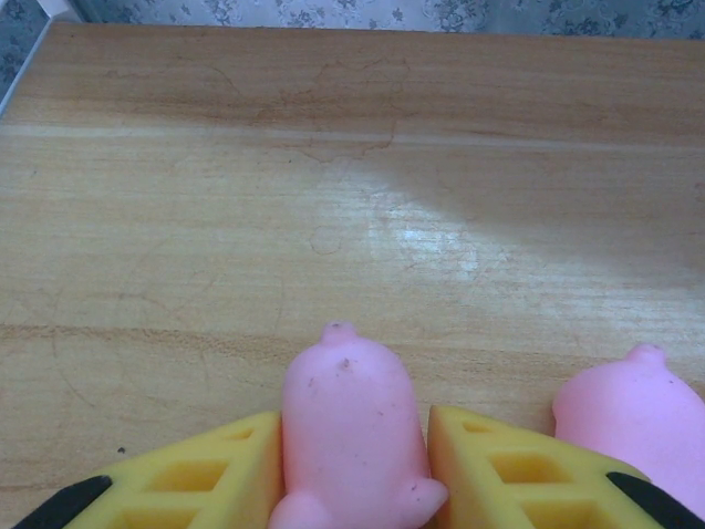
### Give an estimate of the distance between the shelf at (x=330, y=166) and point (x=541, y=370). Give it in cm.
8.6

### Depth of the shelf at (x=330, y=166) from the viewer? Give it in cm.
14.0

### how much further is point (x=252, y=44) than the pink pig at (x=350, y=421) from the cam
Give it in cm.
9.1

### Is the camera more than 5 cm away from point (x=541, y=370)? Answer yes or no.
Yes.

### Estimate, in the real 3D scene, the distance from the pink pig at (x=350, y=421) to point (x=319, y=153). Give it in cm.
9.4

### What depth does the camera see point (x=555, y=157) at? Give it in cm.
13.9

